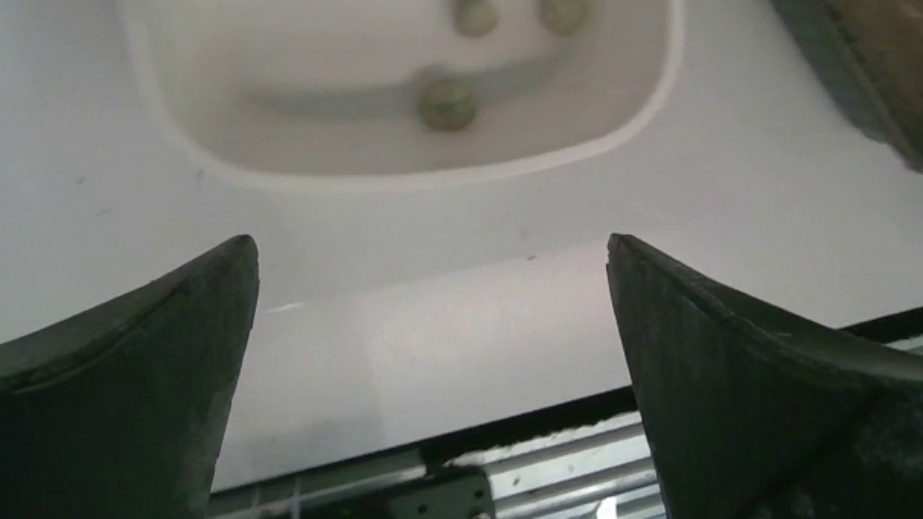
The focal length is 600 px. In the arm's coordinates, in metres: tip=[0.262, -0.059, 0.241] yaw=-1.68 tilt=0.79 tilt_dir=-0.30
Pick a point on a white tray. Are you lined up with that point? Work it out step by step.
White tray: at (285, 8)
Where the gripper would land if it went straight down: (381, 183)
Gap right in the image: about -0.048 m
Gap up in the image: about 0.097 m
Image right, in the arm's axes = (cos(yaw), sin(yaw)) = (cos(-1.68), sin(-1.68)) = (-0.109, -0.994)
Image up, in the arm's axes = (-sin(yaw), cos(yaw)) = (0.994, -0.109)
Move = gap right * image right + gap up * image up = -0.048 * (-0.109, -0.994) + 0.097 * (0.994, -0.109) = (0.102, 0.037) m
Target = tip + move = (0.262, -0.059) + (0.102, 0.037) = (0.364, -0.022) m
Distance to move = sqrt(0.102^2 + 0.037^2) = 0.109 m
Lined up (within 0.02 m)? 0.109 >= 0.02, so no
